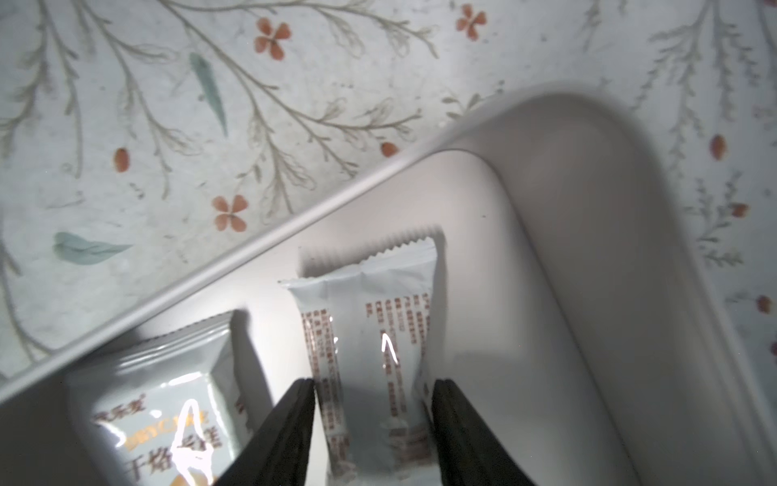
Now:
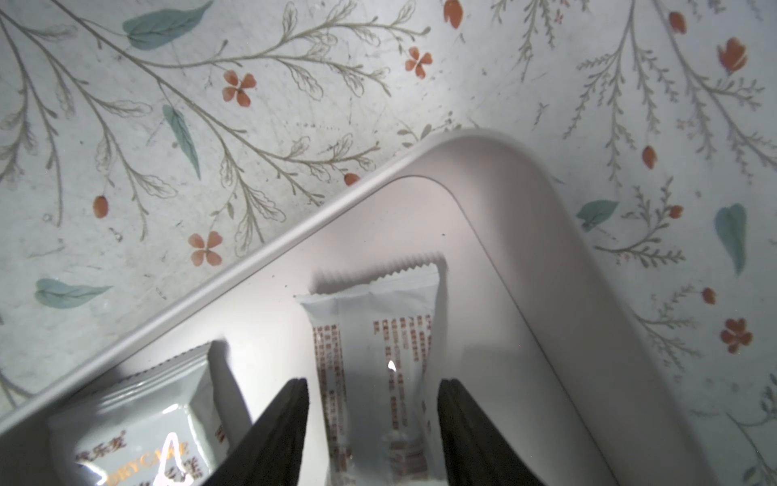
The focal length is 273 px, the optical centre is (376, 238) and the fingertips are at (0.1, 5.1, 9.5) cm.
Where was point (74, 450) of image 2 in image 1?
[92, 410]
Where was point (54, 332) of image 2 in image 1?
[73, 288]
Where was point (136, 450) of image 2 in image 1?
[155, 415]
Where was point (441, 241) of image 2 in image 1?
[478, 222]
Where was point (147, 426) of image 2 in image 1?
[166, 391]
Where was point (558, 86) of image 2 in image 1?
[625, 59]
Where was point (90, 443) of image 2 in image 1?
[109, 404]
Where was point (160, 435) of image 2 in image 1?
[179, 401]
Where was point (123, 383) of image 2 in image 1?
[141, 345]
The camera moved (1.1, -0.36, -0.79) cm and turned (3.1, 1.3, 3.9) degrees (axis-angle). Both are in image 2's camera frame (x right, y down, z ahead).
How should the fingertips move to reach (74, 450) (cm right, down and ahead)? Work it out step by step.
Match in image 1: (92, 410)
Lens distortion: small
Corrected for the turn = (92, 410) rotated by (-3.1, -1.3, -3.9) degrees = (81, 457)
Shift in x = 81 − 74 = 7 px, too small to triangulate
Depth ≈ 9.0 cm
Right of the camera ≈ -10.0 cm
Down from the camera ≈ 6.6 cm
Offset = (right, down, depth) − fingertips = (-10.0, 6.6, 9.0) − (0.1, 5.1, 9.5) = (-10.1, 1.5, -0.5) cm
Between the fingers? no
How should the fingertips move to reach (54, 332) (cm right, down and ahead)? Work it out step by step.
Match in image 1: (73, 288)
Lens distortion: small
Corrected for the turn = (73, 288) rotated by (-3.1, -1.3, -3.9) degrees = (59, 327)
Shift in x = 59 − 54 = 5 px, too small to triangulate
Depth ≈ 10.5 cm
Right of the camera ≈ -12.5 cm
Down from the camera ≈ 3.4 cm
Offset = (right, down, depth) − fingertips = (-12.5, 3.4, 10.5) − (0.1, 5.1, 9.5) = (-12.6, -1.7, 1.0) cm
Between the fingers? no
